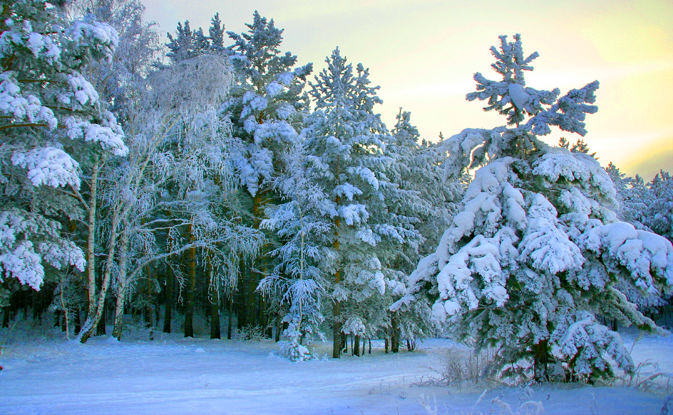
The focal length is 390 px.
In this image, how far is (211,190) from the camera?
17.7m

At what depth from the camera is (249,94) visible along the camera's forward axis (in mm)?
18125

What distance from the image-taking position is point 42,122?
9.23 meters

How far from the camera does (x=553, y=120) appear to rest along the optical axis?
7773 millimetres

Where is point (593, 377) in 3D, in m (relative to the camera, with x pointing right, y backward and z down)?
(4.18, -6.42, 2.77)

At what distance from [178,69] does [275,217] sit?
692 cm

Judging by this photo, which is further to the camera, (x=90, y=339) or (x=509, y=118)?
(x=90, y=339)

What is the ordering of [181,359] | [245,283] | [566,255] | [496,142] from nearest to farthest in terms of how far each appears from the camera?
[566,255], [496,142], [181,359], [245,283]

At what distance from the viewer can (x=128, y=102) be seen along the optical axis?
15.0 m

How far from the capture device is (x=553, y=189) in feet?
25.1

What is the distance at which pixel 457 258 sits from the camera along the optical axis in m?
6.57

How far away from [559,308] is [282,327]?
47.9ft

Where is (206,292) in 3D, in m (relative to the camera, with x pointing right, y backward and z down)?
(-8.87, -26.83, 5.78)

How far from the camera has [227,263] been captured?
15.4 metres

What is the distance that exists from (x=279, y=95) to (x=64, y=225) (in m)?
10.8

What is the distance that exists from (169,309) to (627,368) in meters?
20.7

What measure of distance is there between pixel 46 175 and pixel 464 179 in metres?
27.1

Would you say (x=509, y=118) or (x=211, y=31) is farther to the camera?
(x=211, y=31)

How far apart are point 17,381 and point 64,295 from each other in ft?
41.2

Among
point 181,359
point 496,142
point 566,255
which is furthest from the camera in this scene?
point 181,359

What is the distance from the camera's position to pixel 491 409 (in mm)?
5512

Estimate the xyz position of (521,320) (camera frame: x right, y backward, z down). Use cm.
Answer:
(316, -675, 193)

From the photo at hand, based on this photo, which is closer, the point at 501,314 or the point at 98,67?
the point at 501,314
